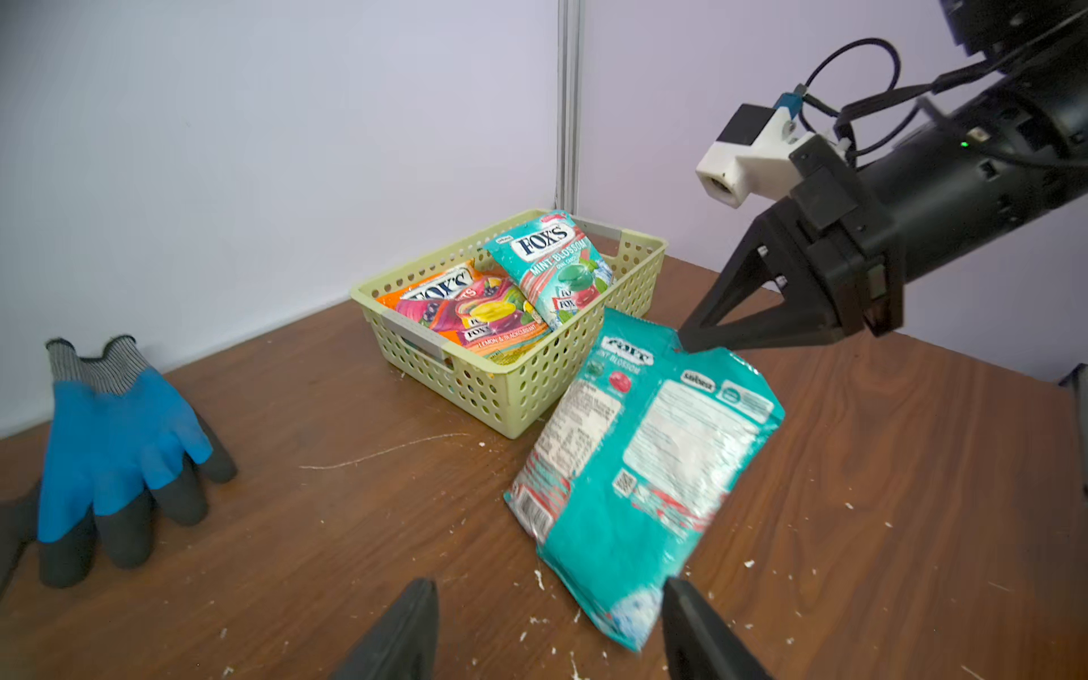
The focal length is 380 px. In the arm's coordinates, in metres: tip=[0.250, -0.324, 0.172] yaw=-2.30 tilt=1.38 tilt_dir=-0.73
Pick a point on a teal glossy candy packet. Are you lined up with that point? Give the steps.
Teal glossy candy packet: pixel (647, 466)
Going straight down, the gripper lands: below the picture
Offset right in the picture ~ 0.063 m
Offset up in the picture ~ 0.106 m
Picture right, in the arm's axes = (cos(yaw), sin(yaw)) = (cos(-2.30), sin(-2.30)) = (-0.666, -0.746)
Picture up, in the arm's axes = (-sin(yaw), cos(yaw)) = (0.746, -0.666)
Move = offset right * picture right + offset up * picture up = 0.063 * (-0.666, -0.746) + 0.106 * (0.746, -0.666) = (0.037, -0.118) m
Target = tip + move = (0.250, -0.324) + (0.037, -0.118) = (0.287, -0.442) m
Distance to move = sqrt(0.037**2 + (-0.118)**2) = 0.124 m
Lined up (within 0.02 m)? 0.124 >= 0.02, so no
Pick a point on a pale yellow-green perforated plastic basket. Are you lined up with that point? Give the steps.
Pale yellow-green perforated plastic basket: pixel (511, 399)
Going straight down, the gripper lands: below the picture
Offset right in the picture ~ -0.026 m
Offset up in the picture ~ 0.183 m
Picture right, in the arm's axes = (cos(yaw), sin(yaw)) = (cos(-2.30), sin(-2.30)) = (-0.666, -0.746)
Picture up, in the arm's axes = (-sin(yaw), cos(yaw)) = (0.746, -0.666)
Move = offset right * picture right + offset up * picture up = -0.026 * (-0.666, -0.746) + 0.183 * (0.746, -0.666) = (0.154, -0.102) m
Target = tip + move = (0.250, -0.324) + (0.154, -0.102) = (0.404, -0.426) m
Distance to move = sqrt(0.154**2 + (-0.102)**2) = 0.185 m
Lined up (within 0.02 m)? 0.185 >= 0.02, so no
